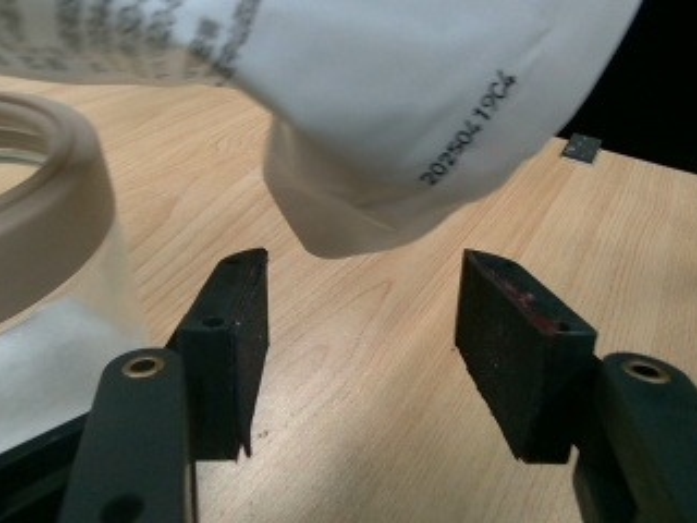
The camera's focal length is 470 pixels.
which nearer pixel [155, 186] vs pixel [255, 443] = pixel [255, 443]
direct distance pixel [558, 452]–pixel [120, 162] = 11.0in
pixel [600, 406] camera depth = 2.7in
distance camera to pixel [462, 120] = 3.0in
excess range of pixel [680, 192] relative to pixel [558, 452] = 9.0in
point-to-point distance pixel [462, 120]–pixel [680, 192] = 11.8in
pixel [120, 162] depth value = 10.9in
